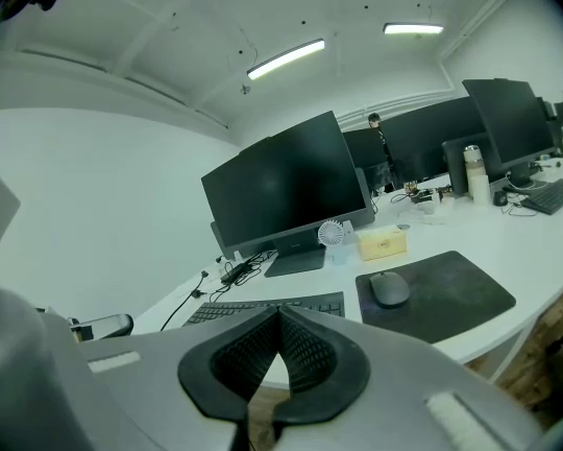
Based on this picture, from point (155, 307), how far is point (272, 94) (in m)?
3.946

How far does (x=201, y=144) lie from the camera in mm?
2308

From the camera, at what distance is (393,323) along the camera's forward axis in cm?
18.7

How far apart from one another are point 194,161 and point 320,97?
265.1 cm

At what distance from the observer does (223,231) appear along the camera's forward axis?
0.598 meters

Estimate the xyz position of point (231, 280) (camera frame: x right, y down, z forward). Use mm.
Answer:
(-189, 209, 566)

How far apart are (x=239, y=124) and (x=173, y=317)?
13.029 feet

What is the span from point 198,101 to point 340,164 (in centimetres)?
341.2

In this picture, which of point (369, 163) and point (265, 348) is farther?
point (369, 163)

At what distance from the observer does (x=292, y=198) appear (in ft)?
1.579

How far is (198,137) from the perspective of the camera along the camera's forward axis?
2.292 meters

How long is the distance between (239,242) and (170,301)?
1.410 feet

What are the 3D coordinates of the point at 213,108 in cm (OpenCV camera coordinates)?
(-144.0, -251.8, 276.2)

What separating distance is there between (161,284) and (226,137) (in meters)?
3.231

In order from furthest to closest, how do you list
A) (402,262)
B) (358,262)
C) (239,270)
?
(239,270)
(358,262)
(402,262)

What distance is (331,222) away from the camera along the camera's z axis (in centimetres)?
41.0

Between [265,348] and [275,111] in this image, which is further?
[275,111]

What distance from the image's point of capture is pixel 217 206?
0.582m

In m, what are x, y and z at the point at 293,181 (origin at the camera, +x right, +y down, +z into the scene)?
(0.037, -0.135, 0.468)

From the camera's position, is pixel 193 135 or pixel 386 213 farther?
pixel 193 135

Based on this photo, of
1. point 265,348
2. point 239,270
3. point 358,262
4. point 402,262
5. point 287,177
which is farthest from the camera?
point 239,270

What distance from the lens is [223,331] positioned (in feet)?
0.219

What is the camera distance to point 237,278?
586 mm
